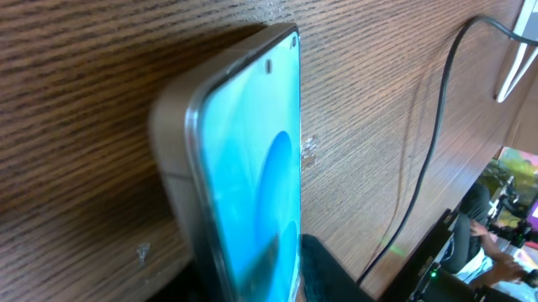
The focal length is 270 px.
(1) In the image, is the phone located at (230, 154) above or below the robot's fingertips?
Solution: above
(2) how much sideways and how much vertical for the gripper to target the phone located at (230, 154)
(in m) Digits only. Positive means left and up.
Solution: 0.01, 0.05
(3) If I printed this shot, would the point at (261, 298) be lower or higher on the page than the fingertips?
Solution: lower
